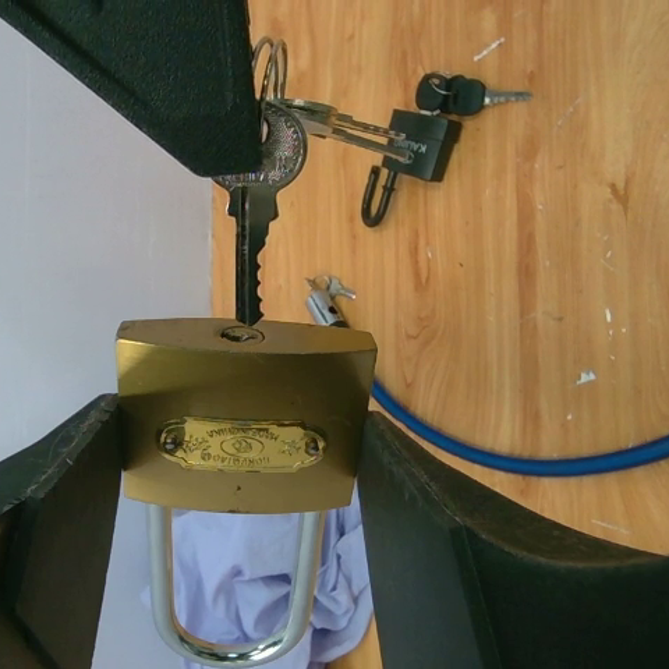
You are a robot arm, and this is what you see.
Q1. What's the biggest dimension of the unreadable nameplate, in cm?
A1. approximately 3.7 centimeters

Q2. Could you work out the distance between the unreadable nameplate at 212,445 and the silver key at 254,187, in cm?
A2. approximately 5.6 centimeters

